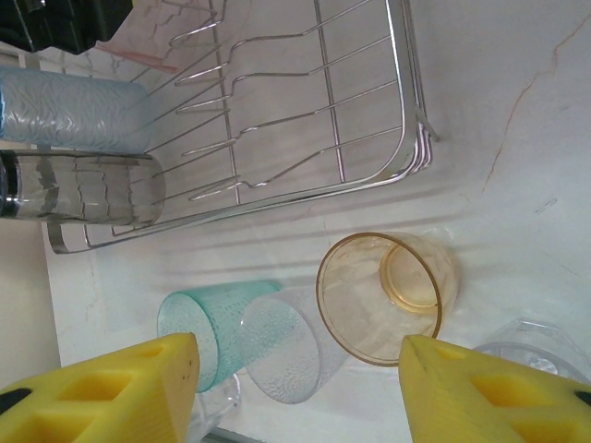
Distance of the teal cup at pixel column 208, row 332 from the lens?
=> Around 253 mm.
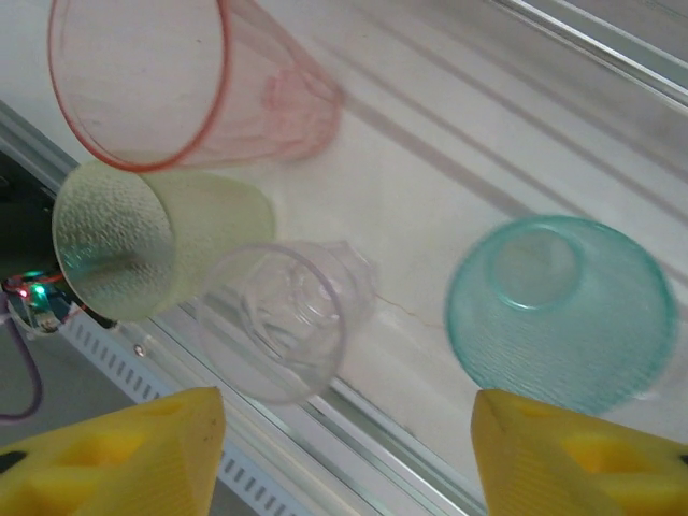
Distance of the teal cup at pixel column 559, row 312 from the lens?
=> Around 153 mm.
